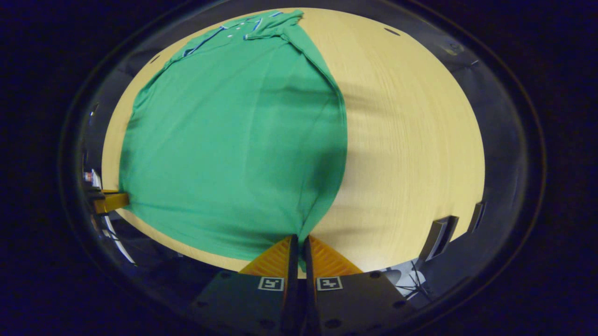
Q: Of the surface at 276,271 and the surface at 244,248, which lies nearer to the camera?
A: surface at 276,271
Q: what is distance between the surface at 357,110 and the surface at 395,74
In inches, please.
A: 4.6
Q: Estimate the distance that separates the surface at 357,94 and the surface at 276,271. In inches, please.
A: 7.7
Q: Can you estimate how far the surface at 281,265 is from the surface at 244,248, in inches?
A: 2.5
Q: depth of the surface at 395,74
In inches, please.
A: 5.3
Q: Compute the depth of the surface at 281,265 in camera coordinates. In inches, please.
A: 3.3
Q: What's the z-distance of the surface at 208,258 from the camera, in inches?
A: 5.1
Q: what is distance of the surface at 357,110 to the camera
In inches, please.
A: 5.2
